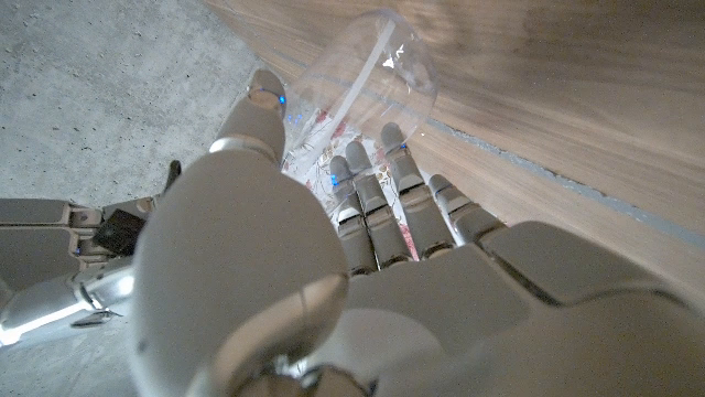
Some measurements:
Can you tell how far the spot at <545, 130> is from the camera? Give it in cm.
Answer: 15.1cm
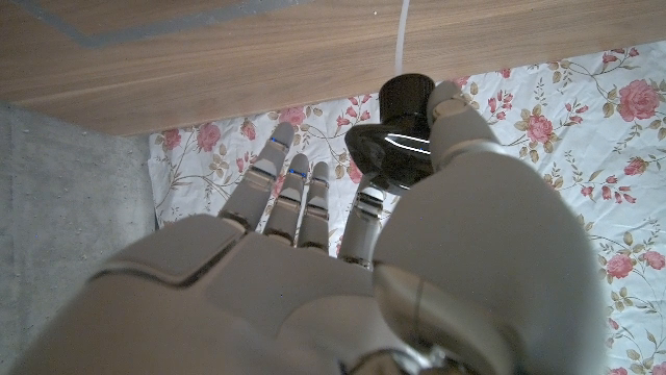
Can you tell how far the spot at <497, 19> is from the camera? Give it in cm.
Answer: 35.2cm
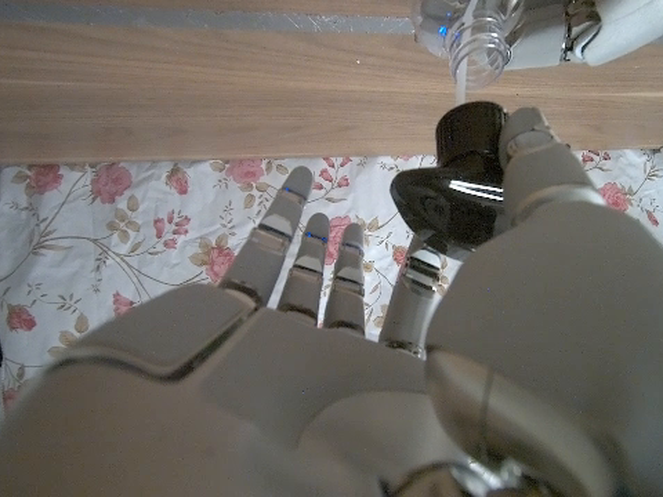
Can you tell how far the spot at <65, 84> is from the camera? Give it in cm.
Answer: 38.6cm
